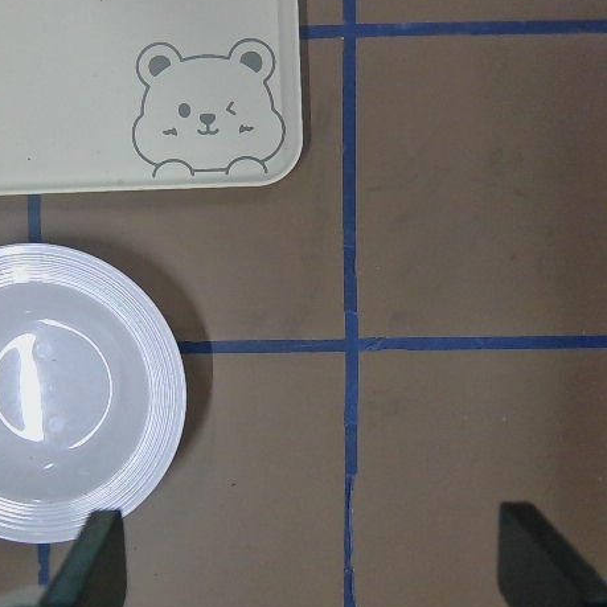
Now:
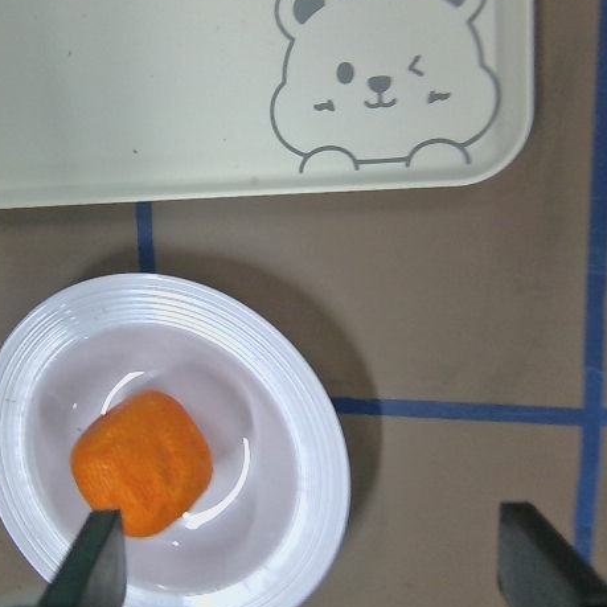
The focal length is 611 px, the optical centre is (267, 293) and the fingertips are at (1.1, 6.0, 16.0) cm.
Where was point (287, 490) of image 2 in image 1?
[140, 410]
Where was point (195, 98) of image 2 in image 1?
[77, 122]
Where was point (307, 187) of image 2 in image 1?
[158, 185]
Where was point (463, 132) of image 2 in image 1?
[262, 153]
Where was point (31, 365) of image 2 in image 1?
out of view
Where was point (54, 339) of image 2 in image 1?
out of view
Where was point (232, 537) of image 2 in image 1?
[97, 453]
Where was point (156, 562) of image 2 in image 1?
[38, 482]
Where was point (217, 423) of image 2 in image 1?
[87, 366]
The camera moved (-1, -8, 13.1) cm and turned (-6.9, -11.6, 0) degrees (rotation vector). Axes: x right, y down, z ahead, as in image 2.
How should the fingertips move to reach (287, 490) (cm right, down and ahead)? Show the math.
Same point in image 1: (140, 410)
Lens distortion: small
With the camera's turn undone = (140, 410) rotated by (6.9, 11.6, 0) degrees = (267, 333)
Parallax in y = 333 - 490 = -157 px
Pixels from centre = 333 - 293 = 40 px
Depth = (focal length * move down - pixels from centre * move ahead) / parallax = (611 * (-8) - 40 * 13.1) / (-157) = (-4888 - 524) / (-157) = -5412 / (-157) = 34.5 cm
Right of the camera = (x - centre x) * depth / focal length = (287 - 267) * 34.5 / 611 = 1.1 cm
Down from the camera = (y - centre y) * depth / focal length = (490 - 293) * 34.5 / 611 = 11.1 cm
From the fingertips = (right, down, depth) - fingertips = (1.1, 11.1, 34.5) - (1.1, 6.0, 16.0) = (0.0, 5.1, 18.5) cm
Would closing now pinch that exact spot? no
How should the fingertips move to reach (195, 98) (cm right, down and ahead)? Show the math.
Same point in image 1: (77, 122)
Lens distortion: small
With the camera's turn undone = (77, 122) rotated by (6.9, 11.6, 0) degrees = (201, 48)
Parallax in y = 48 - 98 = -50 px
Pixels from centre = 48 - 293 = -245 px
Depth = (focal length * move down - pixels from centre * move ahead) / parallax = (611 * (-8) - (-245) * 13.1) / (-50) = (-4888 - (-3209.5)) / (-50) = -1678.5 / (-50) = 33.6 cm
Right of the camera = (x - centre x) * depth / focal length = (195 - 267) * 33.6 / 611 = -4.0 cm
Down from the camera = (y - centre y) * depth / focal length = (98 - 293) * 33.6 / 611 = -10.7 cm
From the fingertips = (right, down, depth) - fingertips = (-4.0, -10.7, 33.6) - (1.1, 6.0, 16.0) = (-5.1, -16.7, 17.6) cm
Would closing now pinch that exact spot? no
